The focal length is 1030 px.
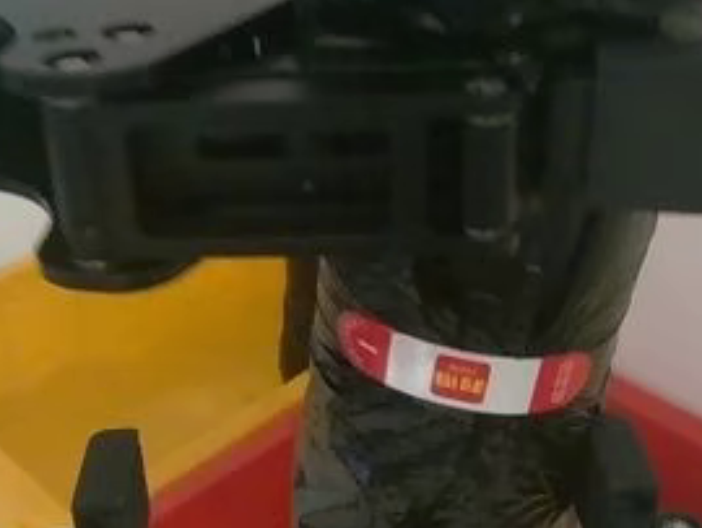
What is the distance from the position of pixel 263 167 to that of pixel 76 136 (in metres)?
0.019

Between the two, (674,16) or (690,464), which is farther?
(690,464)

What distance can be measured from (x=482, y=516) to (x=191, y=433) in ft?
1.239

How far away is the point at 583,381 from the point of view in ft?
0.466

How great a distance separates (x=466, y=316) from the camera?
0.129 meters

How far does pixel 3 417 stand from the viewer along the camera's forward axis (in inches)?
20.12

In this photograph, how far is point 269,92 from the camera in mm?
104

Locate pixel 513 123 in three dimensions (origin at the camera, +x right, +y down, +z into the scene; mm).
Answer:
(16, -14, 103)

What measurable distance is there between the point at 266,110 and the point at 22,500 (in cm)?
31.6

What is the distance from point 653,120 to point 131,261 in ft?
0.187

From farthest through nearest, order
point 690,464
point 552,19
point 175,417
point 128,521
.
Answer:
1. point 175,417
2. point 690,464
3. point 128,521
4. point 552,19

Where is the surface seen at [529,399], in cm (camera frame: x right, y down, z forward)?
(2.4, 1.8, 13.8)

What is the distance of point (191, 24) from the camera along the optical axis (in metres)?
0.112

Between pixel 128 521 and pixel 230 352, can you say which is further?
pixel 230 352

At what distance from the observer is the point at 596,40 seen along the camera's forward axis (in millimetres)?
107

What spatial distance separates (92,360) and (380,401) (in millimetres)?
438

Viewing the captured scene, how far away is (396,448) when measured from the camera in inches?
5.72

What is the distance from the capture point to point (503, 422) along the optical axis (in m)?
0.140

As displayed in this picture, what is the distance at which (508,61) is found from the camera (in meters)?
0.107

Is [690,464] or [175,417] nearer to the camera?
[690,464]

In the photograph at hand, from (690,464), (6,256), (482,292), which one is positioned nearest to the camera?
(482,292)

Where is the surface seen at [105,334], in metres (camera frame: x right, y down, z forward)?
(-0.136, 0.039, 0.560)

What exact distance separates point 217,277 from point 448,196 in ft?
1.612
